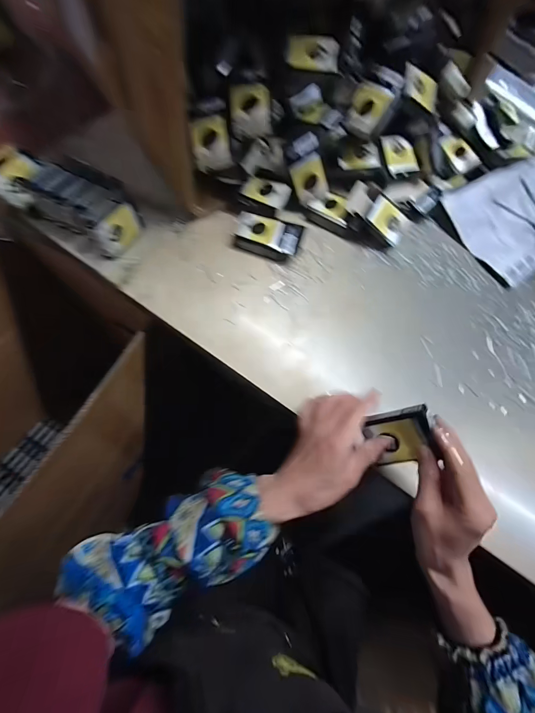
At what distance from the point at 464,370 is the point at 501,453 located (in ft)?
0.393

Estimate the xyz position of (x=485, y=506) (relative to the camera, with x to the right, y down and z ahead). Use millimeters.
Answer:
(190, 131, 270)

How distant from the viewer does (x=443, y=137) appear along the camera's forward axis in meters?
0.526

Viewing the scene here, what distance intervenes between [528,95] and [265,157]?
0.611 m

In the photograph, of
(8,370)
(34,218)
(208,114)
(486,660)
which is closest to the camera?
(486,660)

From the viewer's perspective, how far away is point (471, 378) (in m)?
0.443

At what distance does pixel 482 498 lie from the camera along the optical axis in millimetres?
273

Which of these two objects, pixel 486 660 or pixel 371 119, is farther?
pixel 371 119

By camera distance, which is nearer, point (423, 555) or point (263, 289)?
point (423, 555)

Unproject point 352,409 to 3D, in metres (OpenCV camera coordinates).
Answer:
(0.089, 0.055, 0.321)

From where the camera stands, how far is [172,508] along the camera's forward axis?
0.304 meters

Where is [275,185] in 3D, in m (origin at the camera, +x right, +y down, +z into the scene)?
(0.013, -0.258, 0.469)

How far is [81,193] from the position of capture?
1.308ft

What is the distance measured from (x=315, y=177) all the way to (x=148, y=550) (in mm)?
516

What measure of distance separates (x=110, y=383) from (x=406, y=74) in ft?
1.990

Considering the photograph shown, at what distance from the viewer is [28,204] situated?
1.380ft

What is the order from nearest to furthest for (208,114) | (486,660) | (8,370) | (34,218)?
(486,660) → (208,114) → (34,218) → (8,370)

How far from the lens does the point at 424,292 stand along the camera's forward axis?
48.0cm

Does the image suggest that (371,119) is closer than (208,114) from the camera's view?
No

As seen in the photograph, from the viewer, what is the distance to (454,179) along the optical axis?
0.544 m

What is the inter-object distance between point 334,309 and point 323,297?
24 millimetres

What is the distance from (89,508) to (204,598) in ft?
0.810

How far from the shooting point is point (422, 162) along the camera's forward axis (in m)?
0.518
